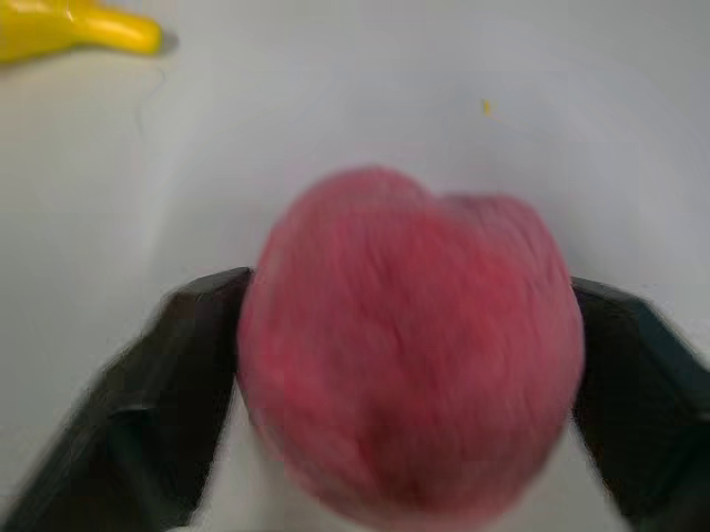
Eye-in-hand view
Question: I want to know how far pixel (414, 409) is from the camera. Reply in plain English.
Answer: The z-distance from the camera to pixel (414, 409) is 6.1 cm.

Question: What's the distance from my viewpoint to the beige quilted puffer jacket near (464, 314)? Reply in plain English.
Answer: I can't find the beige quilted puffer jacket in this picture.

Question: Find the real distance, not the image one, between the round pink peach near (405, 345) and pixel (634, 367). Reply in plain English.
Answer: The straight-line distance between the round pink peach near (405, 345) and pixel (634, 367) is 3.6 cm.

